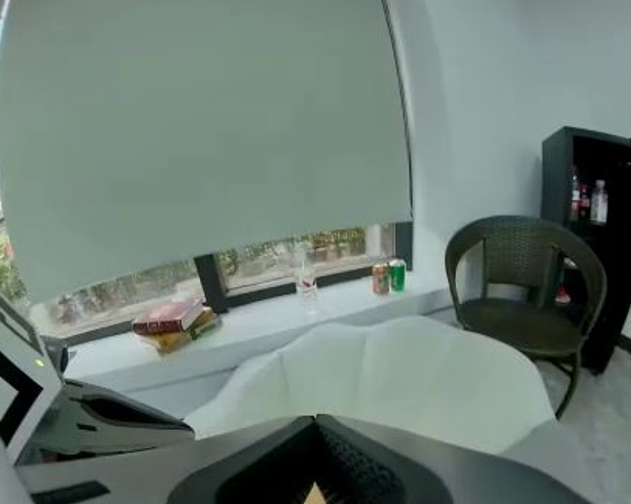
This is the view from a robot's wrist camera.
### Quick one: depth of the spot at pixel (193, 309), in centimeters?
It's about 69.1 cm away.

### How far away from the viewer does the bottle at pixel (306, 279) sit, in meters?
0.741 m, roughly.

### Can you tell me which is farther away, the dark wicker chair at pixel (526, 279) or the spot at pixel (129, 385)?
The dark wicker chair at pixel (526, 279).

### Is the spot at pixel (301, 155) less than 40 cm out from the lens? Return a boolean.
False

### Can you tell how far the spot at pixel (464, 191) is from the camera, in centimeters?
That's 81.1 cm.

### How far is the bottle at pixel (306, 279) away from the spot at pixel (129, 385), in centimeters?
They're about 70.3 cm apart.

